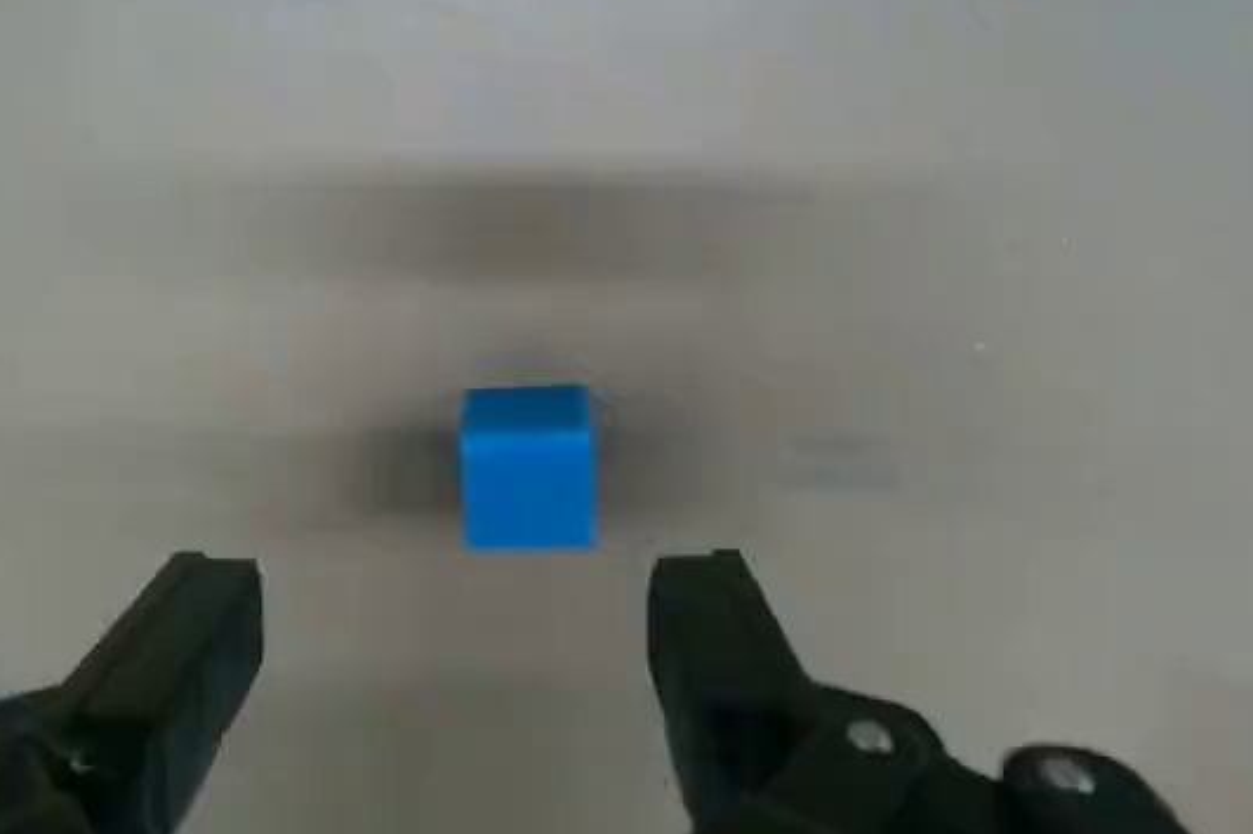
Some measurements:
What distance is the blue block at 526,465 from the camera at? About 238 millimeters.
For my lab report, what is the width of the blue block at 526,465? About 36 millimeters.
